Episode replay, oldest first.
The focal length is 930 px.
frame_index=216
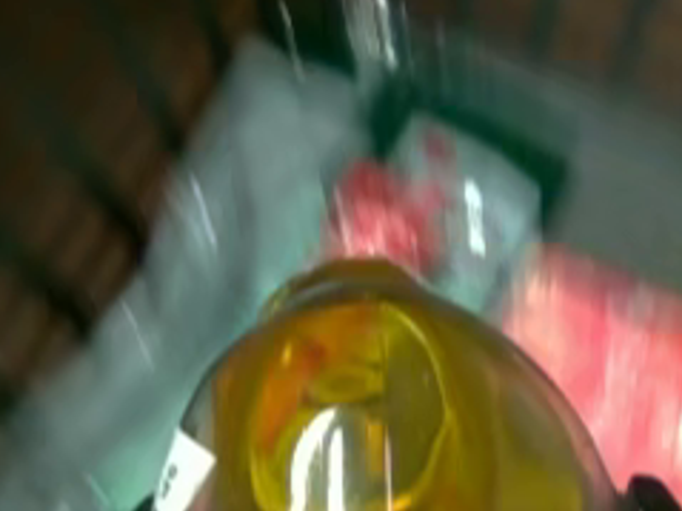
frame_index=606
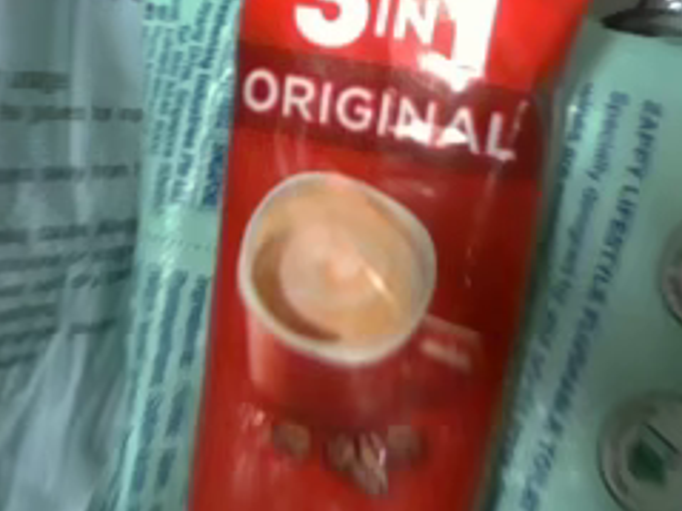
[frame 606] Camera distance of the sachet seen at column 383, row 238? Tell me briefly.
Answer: Depth: 0.08 m.
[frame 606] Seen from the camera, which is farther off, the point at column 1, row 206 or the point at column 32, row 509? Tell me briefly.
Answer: The point at column 32, row 509, by depth.
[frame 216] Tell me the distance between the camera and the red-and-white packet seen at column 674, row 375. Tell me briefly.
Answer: Around 0.22 m.
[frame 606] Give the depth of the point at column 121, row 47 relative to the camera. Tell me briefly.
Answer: 0.11 m.
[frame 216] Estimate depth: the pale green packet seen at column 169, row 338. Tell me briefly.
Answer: Roughly 0.32 m.
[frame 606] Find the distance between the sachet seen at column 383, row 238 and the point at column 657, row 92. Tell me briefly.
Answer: Looks like 0.03 m.
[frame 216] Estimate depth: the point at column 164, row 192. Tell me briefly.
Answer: Around 0.35 m.
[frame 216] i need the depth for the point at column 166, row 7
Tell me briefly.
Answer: Approximately 0.31 m.
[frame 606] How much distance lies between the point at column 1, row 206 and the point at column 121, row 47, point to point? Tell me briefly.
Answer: Approximately 0.02 m.
